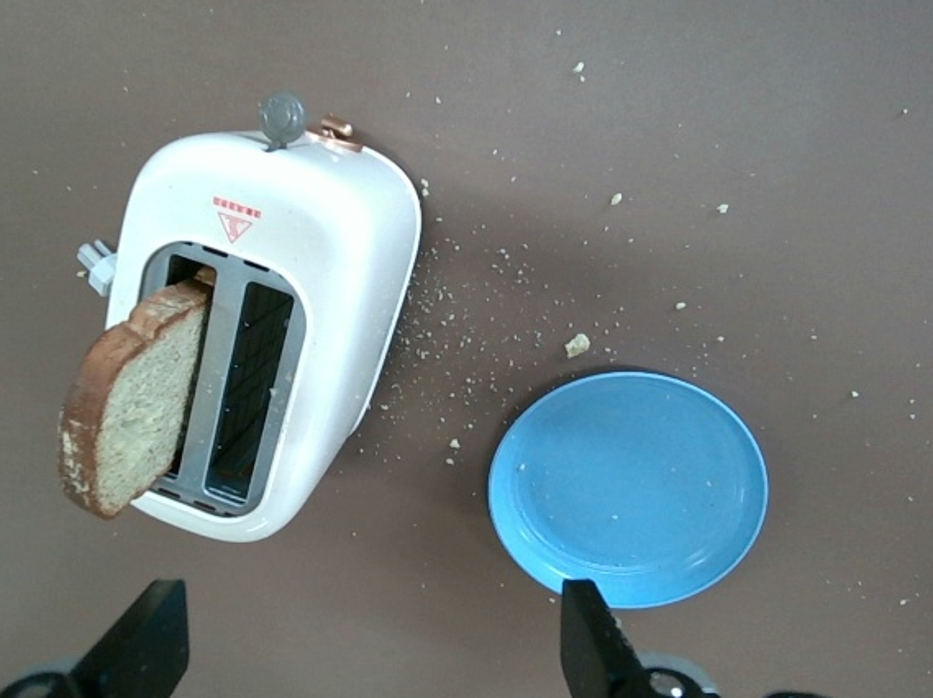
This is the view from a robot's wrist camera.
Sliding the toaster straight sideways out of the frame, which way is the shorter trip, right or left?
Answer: left
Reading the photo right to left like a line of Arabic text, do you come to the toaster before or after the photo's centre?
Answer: after
